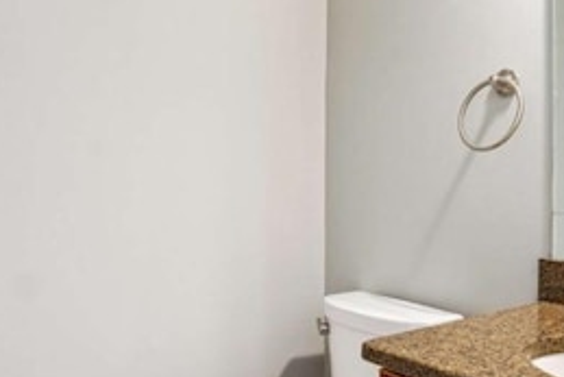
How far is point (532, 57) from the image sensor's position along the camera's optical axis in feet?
4.50

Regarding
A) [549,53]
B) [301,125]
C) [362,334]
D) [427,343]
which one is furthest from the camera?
[301,125]

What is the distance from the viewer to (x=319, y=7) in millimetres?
1985

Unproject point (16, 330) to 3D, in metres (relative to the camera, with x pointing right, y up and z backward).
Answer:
(-0.63, -0.34, -1.53)

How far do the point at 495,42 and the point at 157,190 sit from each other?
972mm

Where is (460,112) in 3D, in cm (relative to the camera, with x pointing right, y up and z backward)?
(47, 20, -153)

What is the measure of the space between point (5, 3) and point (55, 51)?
148mm

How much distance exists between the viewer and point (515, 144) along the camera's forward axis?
4.61ft

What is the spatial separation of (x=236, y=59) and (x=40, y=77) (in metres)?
0.55

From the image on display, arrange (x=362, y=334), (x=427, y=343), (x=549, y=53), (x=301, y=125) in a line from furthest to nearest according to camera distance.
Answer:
(x=301, y=125) → (x=362, y=334) → (x=549, y=53) → (x=427, y=343)

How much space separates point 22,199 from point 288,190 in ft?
2.52

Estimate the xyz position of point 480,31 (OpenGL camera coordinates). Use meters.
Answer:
(0.51, 0.40, -1.48)

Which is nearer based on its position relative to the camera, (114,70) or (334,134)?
(114,70)

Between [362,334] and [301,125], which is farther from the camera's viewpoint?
[301,125]

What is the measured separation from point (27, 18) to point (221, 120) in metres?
0.56

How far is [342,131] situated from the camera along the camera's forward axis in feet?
6.33

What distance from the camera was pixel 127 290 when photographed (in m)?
1.66

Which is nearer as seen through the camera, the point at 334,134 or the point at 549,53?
the point at 549,53

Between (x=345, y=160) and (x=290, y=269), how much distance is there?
392 millimetres

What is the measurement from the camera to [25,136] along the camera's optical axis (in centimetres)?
152

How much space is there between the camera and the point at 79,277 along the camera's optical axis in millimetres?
1596

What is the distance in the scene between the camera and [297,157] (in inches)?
76.8

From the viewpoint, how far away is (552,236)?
1326 mm
